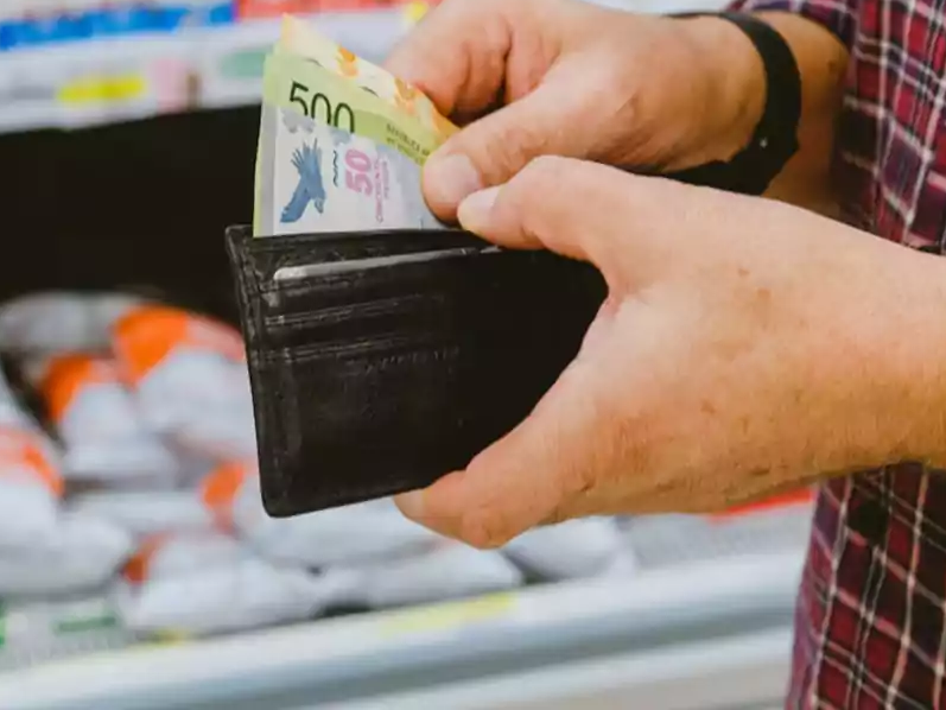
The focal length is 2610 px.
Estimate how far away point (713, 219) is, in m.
0.665
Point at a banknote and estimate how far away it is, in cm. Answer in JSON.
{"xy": [340, 147], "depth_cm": 71.8}
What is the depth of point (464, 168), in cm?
74.0
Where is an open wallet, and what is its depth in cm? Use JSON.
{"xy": [394, 354], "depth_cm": 69.7}
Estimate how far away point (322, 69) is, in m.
0.717
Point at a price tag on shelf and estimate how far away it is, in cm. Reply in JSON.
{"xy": [449, 615], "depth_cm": 114.9}
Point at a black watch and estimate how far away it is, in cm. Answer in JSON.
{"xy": [770, 122], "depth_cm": 84.1}
